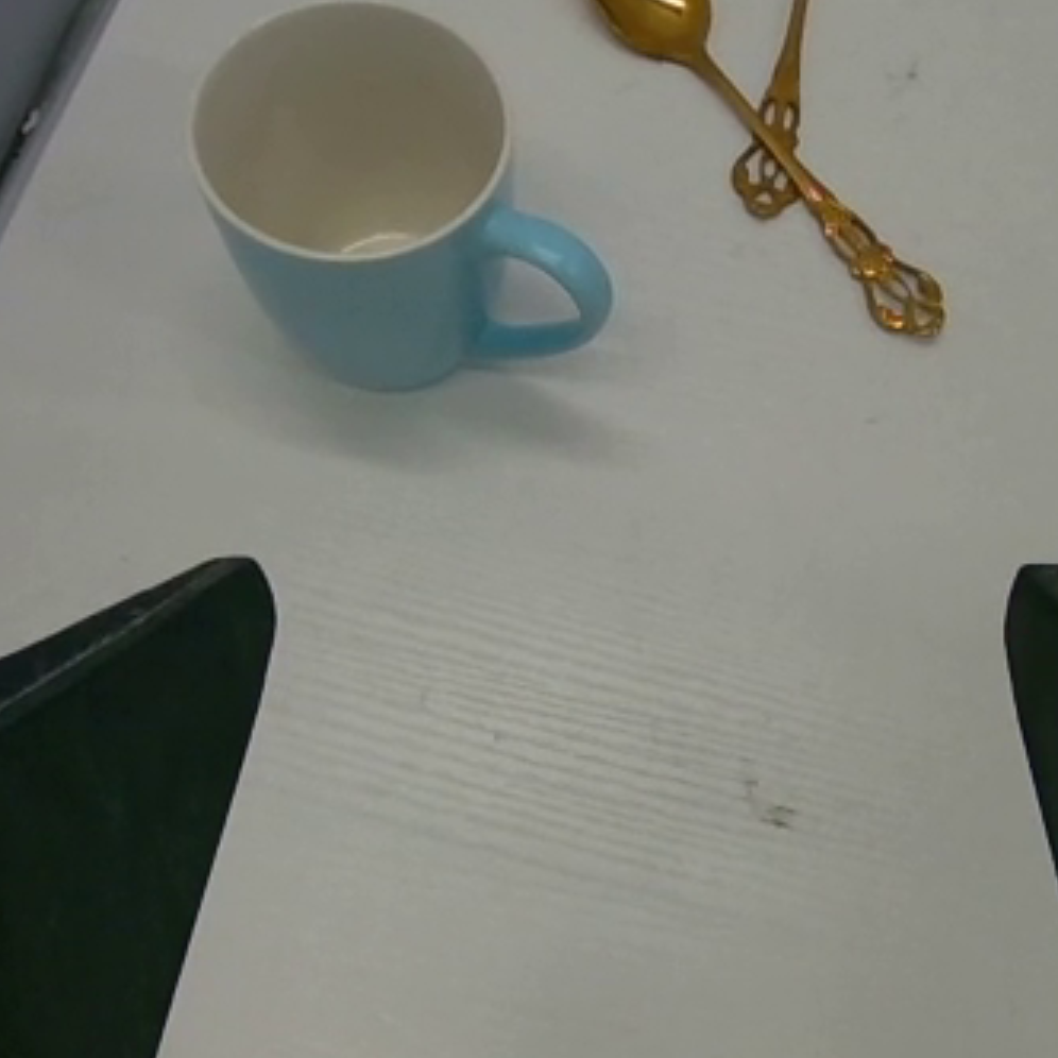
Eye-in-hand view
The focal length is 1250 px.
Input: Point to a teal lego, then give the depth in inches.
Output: Not in this picture
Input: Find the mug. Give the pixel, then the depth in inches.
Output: column 364, row 202, 15 in
